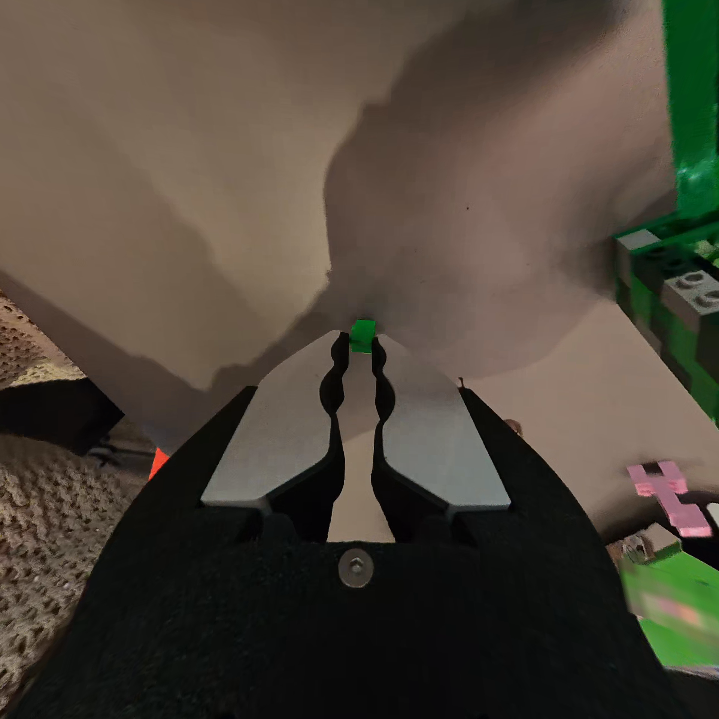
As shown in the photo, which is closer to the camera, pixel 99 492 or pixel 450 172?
pixel 450 172

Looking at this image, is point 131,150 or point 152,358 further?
point 152,358

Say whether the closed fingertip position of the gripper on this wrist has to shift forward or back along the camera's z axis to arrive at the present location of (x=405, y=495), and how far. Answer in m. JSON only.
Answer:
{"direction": "back", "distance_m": 0.075}

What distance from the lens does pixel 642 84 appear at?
81 mm

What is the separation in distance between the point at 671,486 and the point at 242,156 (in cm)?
29.0

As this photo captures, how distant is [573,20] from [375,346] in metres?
0.10

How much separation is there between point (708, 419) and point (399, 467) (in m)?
0.20

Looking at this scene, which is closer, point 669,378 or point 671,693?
point 671,693

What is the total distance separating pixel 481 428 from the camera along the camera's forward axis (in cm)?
8.0

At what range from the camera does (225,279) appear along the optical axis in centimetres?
14.6

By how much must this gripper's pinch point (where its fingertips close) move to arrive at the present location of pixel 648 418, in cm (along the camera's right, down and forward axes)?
(16.0, 4.2, 2.4)

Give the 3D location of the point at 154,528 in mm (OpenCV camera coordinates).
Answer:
(-39, 33, 58)

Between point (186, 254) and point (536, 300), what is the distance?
15.8cm

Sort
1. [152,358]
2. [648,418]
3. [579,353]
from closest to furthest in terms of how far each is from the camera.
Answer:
[579,353]
[648,418]
[152,358]

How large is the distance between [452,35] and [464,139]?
24 millimetres

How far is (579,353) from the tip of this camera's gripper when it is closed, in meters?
0.11

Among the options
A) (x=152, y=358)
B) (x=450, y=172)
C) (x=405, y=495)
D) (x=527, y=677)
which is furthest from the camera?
(x=152, y=358)

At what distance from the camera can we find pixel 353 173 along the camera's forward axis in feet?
0.35

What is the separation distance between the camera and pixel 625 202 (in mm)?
100

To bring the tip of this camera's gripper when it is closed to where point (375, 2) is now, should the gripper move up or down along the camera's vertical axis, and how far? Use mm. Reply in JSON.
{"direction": "up", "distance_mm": 83}

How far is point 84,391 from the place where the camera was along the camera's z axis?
1.183 ft

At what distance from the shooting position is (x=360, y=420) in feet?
0.70

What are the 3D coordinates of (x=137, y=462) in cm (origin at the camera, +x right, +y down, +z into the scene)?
(-90.2, 41.9, 122.9)

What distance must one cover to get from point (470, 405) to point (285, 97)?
0.363ft

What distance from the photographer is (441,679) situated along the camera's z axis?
3.9 centimetres

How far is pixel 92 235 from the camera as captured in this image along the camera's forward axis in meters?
0.14

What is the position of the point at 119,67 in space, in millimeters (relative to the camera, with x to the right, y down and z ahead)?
(-76, -92, 95)
